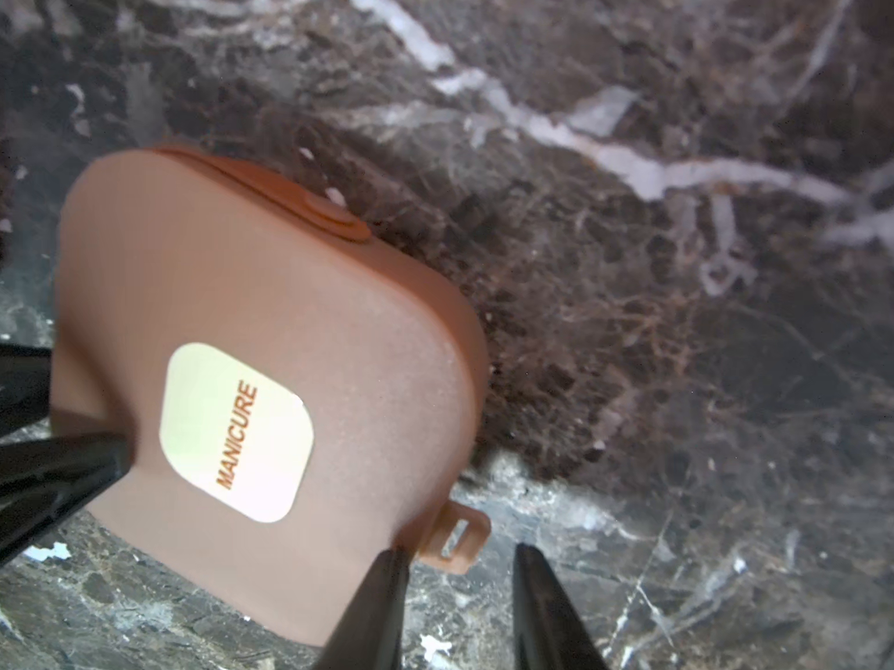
Is the pointing axis of your fingers within 0.04 meters of the brown rounded-square plastic case at x=206, y=254? (Y/N) N
how far ahead of the gripper tips is the brown rounded-square plastic case at x=206, y=254 along its axis
Reply in plain English. Looks like 0.021 meters.
